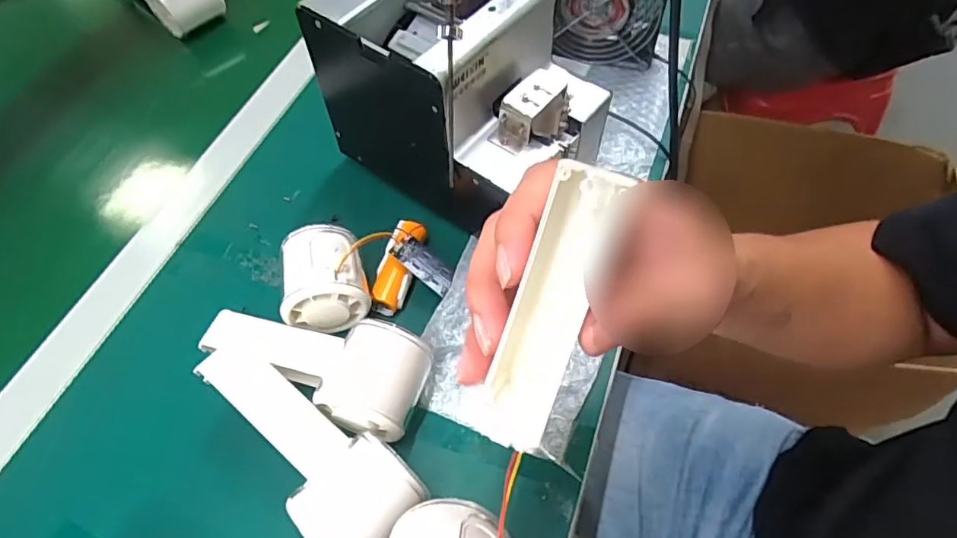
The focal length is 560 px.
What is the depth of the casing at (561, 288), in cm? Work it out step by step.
Edge pixels: (599, 168), (504, 445)
True span ≈ 10.8 cm
Span in pixels = √((599 − 504)² + (445 − 168)²) = 293 px
Depth = focal length × true span / span in pixels = 560 × 10.8 / 293 = 20.6 cm
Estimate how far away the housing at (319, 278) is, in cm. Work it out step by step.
Edge pixels: (326, 224), (326, 333)
True span ≈ 7.8 cm
Span in pixels = 333 − 224 = 109 px
Depth = focal length × true span / span in pixels = 560 × 7.8 / 109 = 40.1 cm
